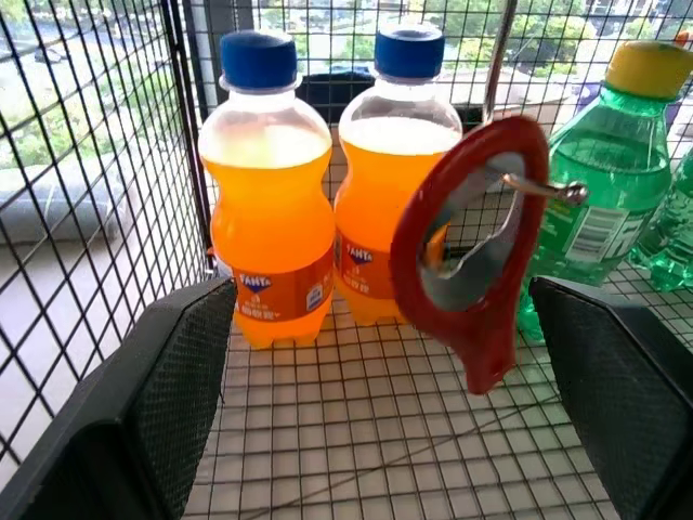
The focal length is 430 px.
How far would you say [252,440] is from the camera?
0.227 metres

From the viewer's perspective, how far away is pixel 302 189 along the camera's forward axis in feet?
0.679

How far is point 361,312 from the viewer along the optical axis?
28.6cm

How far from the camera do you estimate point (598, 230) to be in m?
0.221

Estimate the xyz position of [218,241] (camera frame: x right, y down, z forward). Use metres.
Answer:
(-0.069, -0.011, 0.229)

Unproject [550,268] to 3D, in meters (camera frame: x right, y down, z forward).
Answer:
(0.117, 0.003, 0.245)

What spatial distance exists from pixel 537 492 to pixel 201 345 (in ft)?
0.675

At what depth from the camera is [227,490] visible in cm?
20.8

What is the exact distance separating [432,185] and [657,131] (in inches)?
6.81

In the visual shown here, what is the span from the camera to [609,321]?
0.236 ft

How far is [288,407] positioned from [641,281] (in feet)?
0.996

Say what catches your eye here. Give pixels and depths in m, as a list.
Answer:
- opener [478, 254]: 0.132 m
- hook [547, 191]: 0.110 m

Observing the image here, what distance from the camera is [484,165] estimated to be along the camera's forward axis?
10.3 cm

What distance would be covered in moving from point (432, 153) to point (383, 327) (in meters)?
0.132

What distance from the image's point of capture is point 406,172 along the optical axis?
0.215 metres

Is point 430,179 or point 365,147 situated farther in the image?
point 365,147

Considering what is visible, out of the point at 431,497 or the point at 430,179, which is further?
the point at 431,497

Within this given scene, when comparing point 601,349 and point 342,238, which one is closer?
point 601,349
